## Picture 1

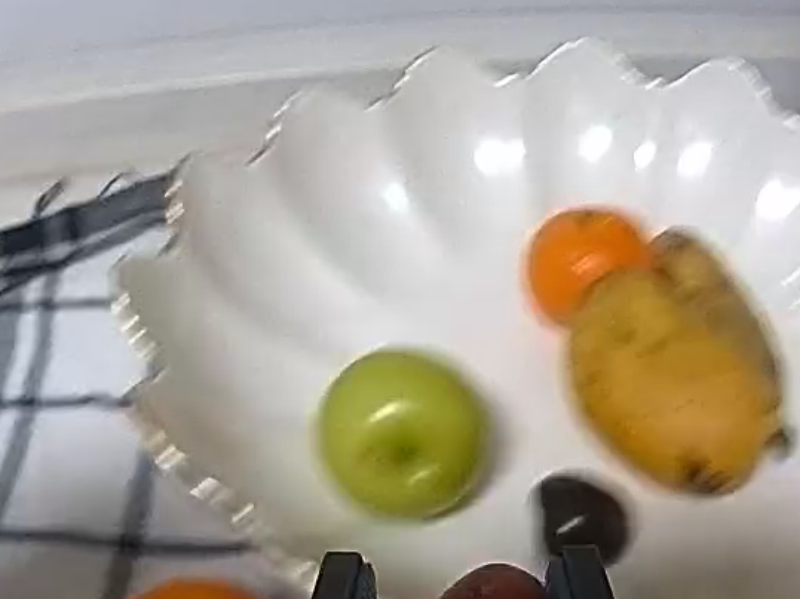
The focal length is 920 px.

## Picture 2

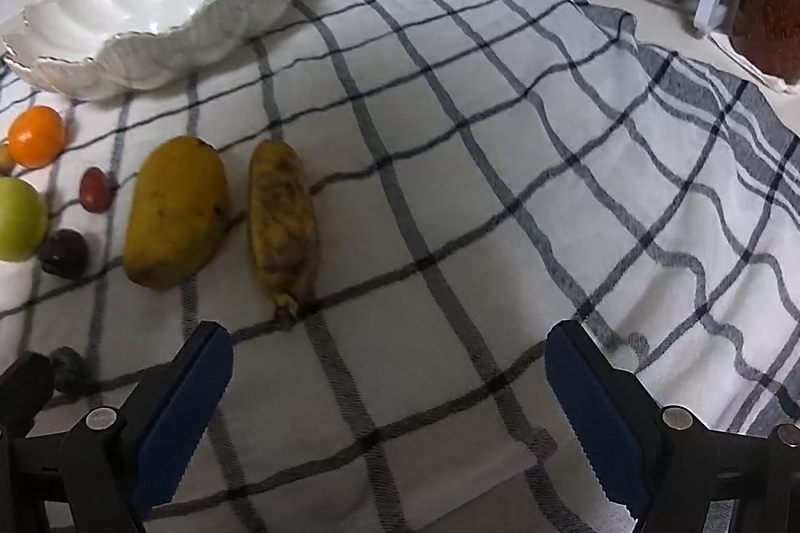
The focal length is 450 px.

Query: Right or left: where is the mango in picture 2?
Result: left
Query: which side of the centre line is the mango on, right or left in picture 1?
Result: right
